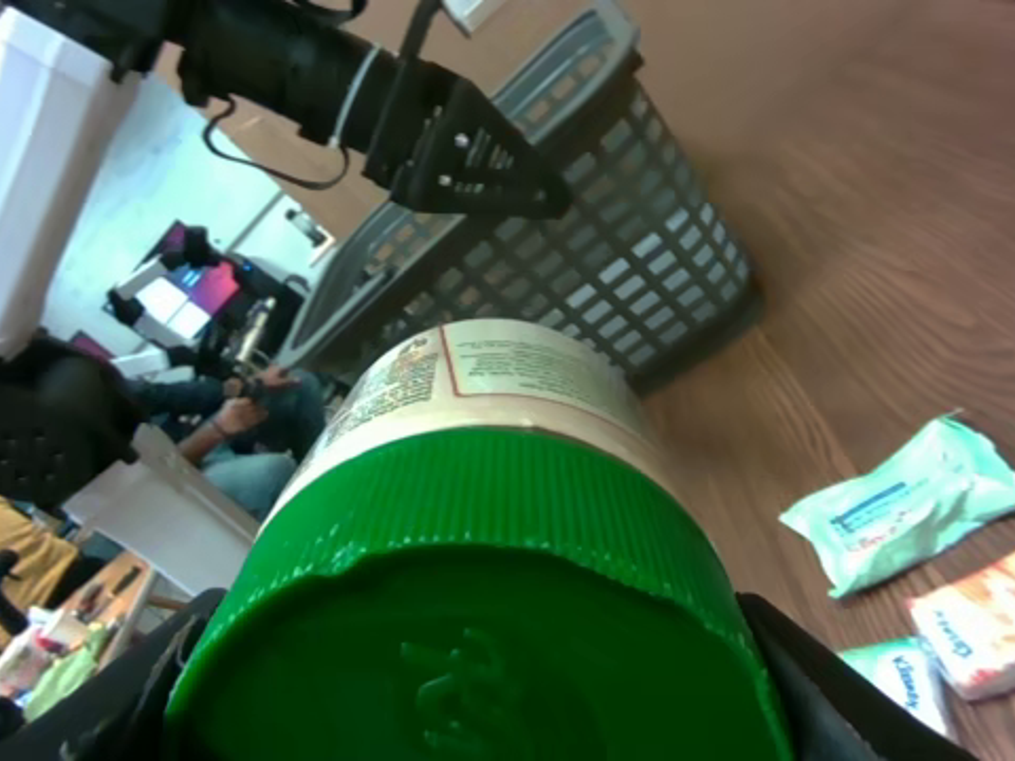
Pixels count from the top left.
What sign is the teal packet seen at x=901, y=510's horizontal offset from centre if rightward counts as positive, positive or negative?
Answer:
positive
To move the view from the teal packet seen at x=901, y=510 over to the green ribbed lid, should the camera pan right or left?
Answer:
left
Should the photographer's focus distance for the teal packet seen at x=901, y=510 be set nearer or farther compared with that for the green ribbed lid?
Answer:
farther
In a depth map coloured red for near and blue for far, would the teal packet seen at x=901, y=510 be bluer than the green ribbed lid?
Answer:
yes
